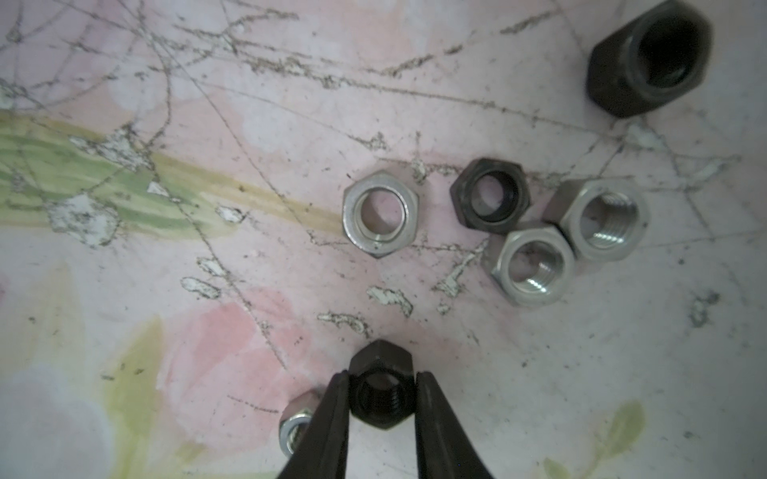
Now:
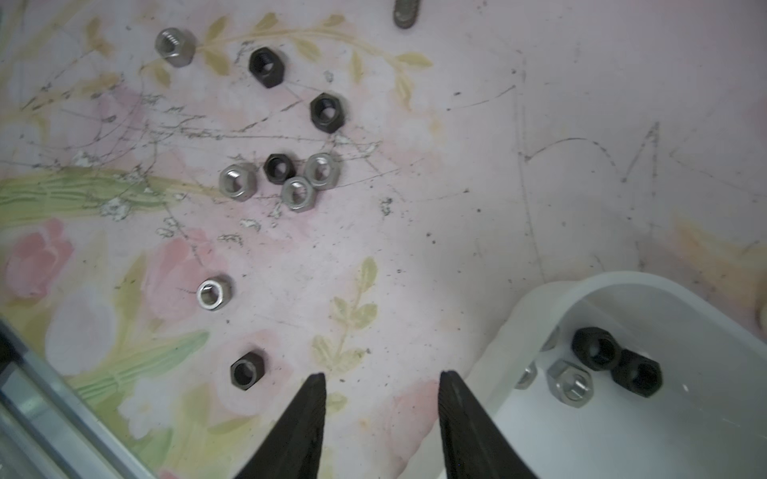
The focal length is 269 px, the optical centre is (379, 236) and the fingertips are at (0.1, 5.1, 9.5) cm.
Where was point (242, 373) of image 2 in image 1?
out of view
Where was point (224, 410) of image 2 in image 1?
out of view
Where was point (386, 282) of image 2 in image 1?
[656, 449]
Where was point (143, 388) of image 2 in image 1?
out of view
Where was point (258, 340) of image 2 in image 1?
out of view
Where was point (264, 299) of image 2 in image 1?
[405, 443]
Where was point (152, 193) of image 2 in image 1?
[168, 198]
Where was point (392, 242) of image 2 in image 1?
[691, 380]
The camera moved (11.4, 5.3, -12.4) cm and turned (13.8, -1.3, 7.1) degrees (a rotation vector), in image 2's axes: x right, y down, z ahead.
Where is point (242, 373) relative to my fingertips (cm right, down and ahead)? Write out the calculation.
Same point in image 1: out of view, so can't triangulate
Depth ≈ 20.0 cm
Right of the camera ≈ -10.2 cm
Down from the camera ≈ 9.5 cm
Offset = (right, down, depth) − fingertips = (-10.2, 9.5, 20.0) − (0.1, 5.1, 9.5) = (-10.3, 4.4, 10.5) cm
Would the fingertips close on that exact spot? no
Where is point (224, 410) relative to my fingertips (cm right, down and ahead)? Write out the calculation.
Same point in image 1: out of view, so can't triangulate
Depth ≈ 20.6 cm
Right of the camera ≈ -11.9 cm
Down from the camera ≈ 12.4 cm
Offset = (right, down, depth) − fingertips = (-11.9, 12.4, 20.6) − (0.1, 5.1, 9.5) = (-12.0, 7.3, 11.1) cm
Would the fingertips close on that exact spot? no
